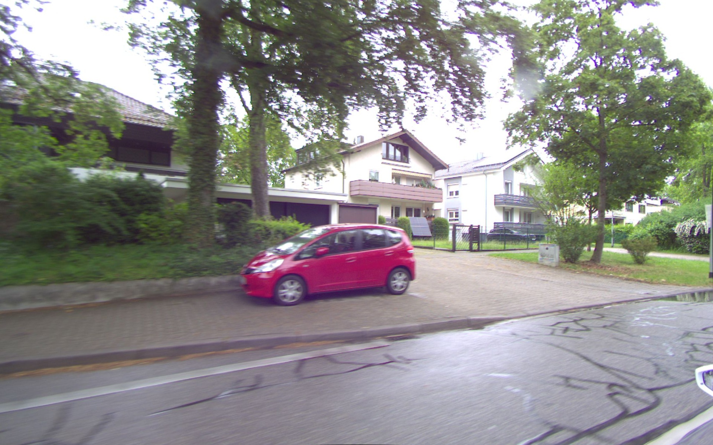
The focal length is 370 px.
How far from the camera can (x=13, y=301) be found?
6.45 m

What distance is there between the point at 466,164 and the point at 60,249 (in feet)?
129

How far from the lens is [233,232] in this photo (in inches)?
371

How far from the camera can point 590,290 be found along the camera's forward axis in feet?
30.7

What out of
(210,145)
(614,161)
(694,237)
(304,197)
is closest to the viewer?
(210,145)

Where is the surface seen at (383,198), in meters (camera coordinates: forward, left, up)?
(32.65, -2.12, 2.27)

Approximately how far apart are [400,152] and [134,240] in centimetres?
2737

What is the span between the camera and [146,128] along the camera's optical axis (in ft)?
62.8

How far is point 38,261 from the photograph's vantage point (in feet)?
23.6

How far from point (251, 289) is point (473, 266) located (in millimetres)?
8472

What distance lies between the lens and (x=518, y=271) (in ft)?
40.2

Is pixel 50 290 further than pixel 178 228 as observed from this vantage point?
No

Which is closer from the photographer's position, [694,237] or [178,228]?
[178,228]

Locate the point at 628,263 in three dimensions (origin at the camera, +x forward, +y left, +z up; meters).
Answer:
(15.16, -11.19, -1.54)

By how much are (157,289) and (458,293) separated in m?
6.57

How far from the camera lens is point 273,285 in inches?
272

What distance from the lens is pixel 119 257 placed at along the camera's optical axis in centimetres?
788

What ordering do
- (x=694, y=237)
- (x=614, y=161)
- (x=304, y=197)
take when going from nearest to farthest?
(x=614, y=161) → (x=304, y=197) → (x=694, y=237)

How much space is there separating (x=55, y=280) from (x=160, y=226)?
2.69m

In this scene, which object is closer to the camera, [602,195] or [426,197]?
[602,195]

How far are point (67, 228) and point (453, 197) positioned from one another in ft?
124

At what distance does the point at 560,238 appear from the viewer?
15.7 m

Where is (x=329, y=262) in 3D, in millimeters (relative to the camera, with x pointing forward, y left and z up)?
(7330, 605, -715)
